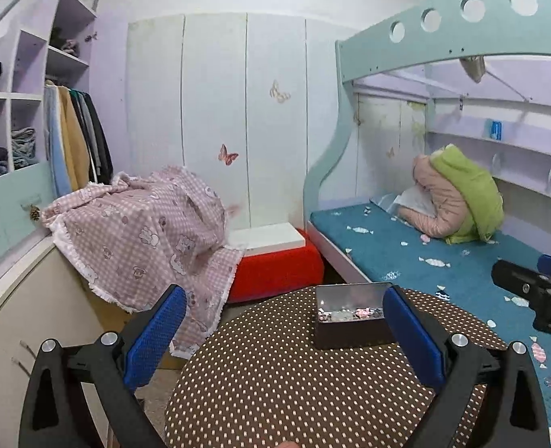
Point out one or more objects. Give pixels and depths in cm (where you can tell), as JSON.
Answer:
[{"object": "pink checked cloth", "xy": [147, 241], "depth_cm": 75.6}, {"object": "dark metal box", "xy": [349, 317]}, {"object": "red stool", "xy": [280, 264], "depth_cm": 141.1}, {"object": "teal mattress", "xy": [425, 260], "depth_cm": 105.3}, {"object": "round brown dotted table", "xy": [305, 384], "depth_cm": 30.2}]

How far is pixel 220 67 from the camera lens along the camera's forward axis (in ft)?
4.13

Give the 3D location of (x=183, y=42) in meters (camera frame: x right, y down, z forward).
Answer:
(-0.579, -1.101, 1.128)

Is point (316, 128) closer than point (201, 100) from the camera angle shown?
No

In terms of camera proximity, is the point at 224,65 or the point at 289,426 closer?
the point at 289,426

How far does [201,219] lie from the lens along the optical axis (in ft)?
3.95

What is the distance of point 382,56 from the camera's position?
38.39 inches

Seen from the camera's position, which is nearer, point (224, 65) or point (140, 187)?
point (140, 187)

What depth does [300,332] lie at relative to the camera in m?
0.41

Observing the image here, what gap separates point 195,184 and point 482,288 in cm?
147.9

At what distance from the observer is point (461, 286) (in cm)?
82.5

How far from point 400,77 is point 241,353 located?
152.8 cm

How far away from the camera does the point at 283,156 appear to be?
5.133 feet

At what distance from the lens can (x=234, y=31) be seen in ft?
3.88

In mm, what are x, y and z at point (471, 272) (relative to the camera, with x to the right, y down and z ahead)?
(936, 244, 891)

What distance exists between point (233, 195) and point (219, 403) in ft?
4.54

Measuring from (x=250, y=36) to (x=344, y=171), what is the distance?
1.14 meters

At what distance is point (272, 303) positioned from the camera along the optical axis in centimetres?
48.7
